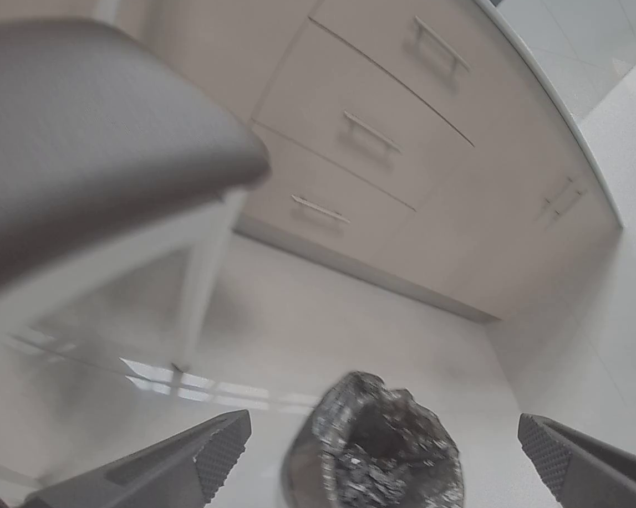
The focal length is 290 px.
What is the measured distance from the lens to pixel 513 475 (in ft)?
2.064

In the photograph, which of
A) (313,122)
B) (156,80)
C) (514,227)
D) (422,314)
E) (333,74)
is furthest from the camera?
(422,314)

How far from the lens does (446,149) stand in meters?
0.608

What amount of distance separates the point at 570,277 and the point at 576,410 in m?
0.534

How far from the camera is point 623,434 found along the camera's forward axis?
1.596 feet

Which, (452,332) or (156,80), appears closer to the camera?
(156,80)

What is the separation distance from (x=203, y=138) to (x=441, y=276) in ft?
2.888

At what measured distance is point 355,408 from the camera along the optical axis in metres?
0.338

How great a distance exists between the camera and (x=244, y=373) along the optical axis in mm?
561

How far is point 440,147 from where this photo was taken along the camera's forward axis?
0.605m

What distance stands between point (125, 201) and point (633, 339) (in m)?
1.275

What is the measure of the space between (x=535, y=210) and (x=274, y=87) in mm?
785

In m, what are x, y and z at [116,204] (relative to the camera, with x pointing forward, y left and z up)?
(0.140, 0.107, 0.027)

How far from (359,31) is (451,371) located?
3.282 feet

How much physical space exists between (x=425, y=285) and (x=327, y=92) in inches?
27.13

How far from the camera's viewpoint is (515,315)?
1.066 meters

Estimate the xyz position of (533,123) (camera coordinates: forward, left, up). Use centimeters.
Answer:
(53.9, -50.1, 33.2)

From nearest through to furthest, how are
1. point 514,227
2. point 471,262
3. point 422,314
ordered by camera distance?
point 514,227, point 471,262, point 422,314

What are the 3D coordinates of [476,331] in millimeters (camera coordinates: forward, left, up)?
(1156, -722, -356)

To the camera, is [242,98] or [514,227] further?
[514,227]

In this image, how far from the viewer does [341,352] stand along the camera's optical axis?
720 mm

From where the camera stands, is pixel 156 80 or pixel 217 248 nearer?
pixel 156 80

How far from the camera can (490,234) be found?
0.778 metres
